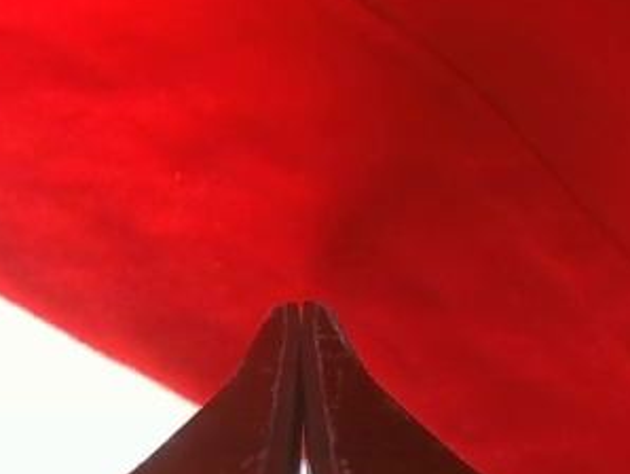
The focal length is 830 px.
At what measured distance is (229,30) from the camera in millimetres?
142

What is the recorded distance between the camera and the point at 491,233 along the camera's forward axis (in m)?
0.14

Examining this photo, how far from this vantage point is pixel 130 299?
0.17 meters

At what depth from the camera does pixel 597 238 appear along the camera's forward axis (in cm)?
14.0

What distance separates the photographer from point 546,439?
6.08 inches

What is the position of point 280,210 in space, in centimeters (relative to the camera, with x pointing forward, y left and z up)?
(15.2, 0.6, 0.5)

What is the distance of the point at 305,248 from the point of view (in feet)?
0.51

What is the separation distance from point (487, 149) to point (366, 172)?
0.069 ft

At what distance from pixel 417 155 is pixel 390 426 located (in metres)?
0.06

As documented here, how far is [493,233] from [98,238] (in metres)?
0.08

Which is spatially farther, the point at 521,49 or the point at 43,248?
the point at 43,248

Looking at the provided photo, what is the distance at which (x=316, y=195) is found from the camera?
14.9 cm

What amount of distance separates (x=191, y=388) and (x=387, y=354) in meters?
0.04

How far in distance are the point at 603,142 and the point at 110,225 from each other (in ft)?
0.30

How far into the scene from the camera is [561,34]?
4.76 inches

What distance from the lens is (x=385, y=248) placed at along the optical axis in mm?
151

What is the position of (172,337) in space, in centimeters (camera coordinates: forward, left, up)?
(16.8, 2.8, -2.1)

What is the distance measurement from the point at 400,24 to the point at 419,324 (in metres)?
0.06

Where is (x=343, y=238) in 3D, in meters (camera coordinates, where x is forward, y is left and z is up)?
(0.152, -0.006, -0.001)
